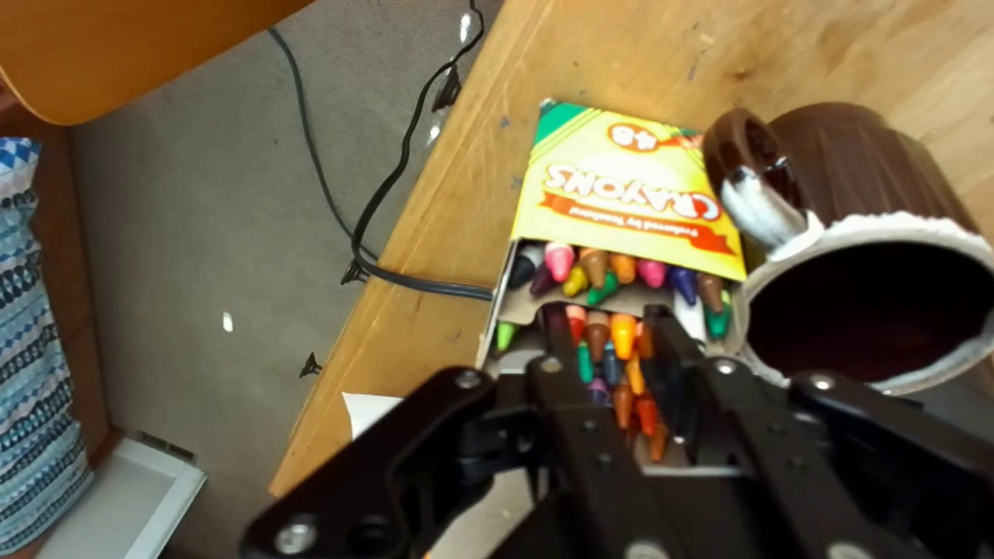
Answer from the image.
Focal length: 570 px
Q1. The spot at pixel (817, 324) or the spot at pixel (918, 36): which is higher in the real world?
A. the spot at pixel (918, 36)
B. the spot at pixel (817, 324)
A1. B.

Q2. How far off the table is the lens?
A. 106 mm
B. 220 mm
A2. B.

